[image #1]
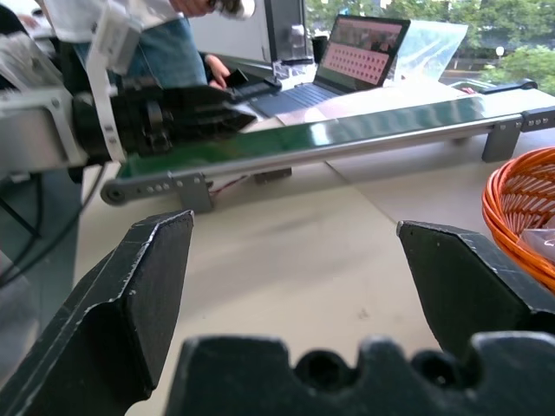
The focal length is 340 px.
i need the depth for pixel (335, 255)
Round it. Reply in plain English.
It's roughly 37 cm from the lens.
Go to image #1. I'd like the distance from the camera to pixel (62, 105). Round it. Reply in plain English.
Estimated at 27 cm.
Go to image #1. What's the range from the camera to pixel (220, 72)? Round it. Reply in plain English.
Estimated at 114 cm.
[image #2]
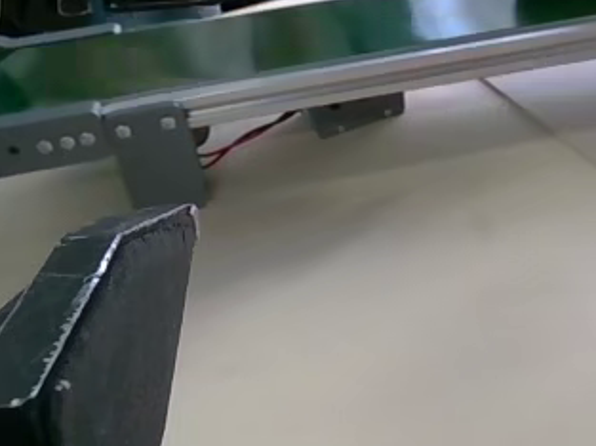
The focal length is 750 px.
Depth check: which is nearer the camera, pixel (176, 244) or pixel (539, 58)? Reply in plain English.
Pixel (176, 244) is closer.
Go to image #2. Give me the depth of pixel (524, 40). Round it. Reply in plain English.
Roughly 38 cm.
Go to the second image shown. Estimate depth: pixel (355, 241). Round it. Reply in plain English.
Estimated at 36 cm.
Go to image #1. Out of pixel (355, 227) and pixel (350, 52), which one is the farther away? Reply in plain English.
I'd go with pixel (350, 52).
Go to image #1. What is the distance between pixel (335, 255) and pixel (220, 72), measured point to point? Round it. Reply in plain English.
The distance is about 95 cm.
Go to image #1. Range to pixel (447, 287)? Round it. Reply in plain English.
8 cm or so.
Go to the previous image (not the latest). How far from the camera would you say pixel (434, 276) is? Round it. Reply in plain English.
Estimated at 9 cm.
